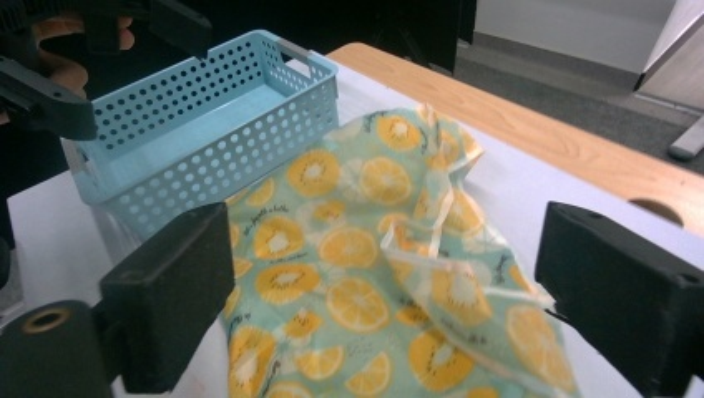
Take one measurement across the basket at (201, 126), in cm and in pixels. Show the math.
Actual size ≈ 29.4 cm
Opposite edges: (79, 190), (333, 63)
Size in pixels = √((333 - 79)² + (190 - 63)²) = 284 px
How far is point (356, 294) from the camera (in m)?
0.27
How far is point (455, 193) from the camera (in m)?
0.34
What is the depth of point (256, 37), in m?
0.54
